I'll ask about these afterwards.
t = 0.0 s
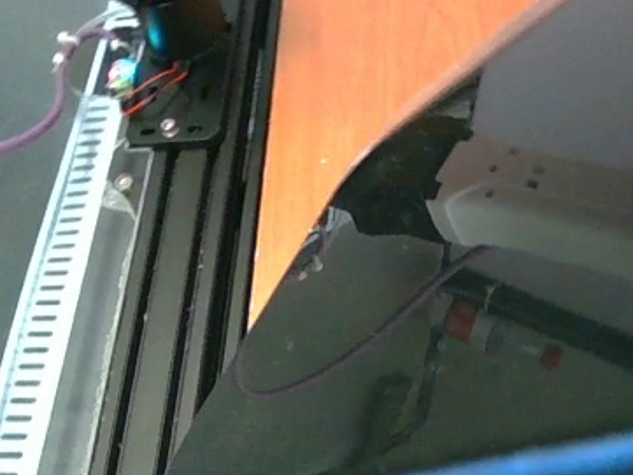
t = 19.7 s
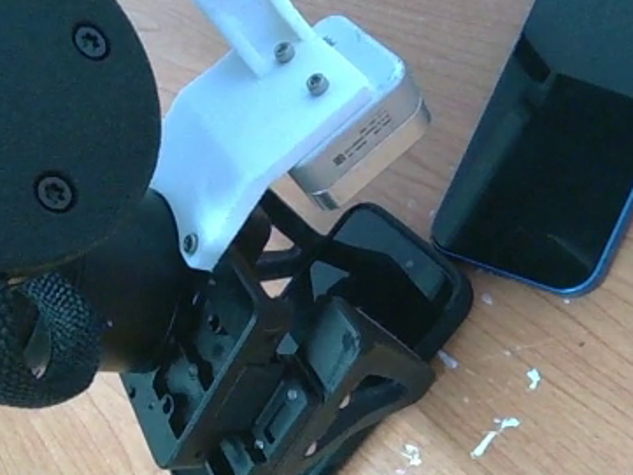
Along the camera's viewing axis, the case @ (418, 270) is 26 centimeters out.
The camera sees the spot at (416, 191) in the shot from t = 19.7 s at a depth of 29 centimeters.
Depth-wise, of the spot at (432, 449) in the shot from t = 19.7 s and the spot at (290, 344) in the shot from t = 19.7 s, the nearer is the spot at (290, 344) in the shot from t = 19.7 s.
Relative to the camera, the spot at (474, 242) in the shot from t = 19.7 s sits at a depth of 26 centimeters.
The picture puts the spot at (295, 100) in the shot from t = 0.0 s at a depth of 51 centimeters.
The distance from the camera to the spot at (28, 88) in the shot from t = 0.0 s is 56 centimeters.
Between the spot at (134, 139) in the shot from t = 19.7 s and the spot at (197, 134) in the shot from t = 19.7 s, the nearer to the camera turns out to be the spot at (134, 139) in the shot from t = 19.7 s.
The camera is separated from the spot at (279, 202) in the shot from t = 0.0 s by 46 centimeters.
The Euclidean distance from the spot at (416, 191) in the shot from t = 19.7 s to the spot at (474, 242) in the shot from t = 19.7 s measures 4 centimeters.
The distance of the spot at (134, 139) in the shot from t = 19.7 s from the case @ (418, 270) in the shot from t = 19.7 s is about 17 centimeters.
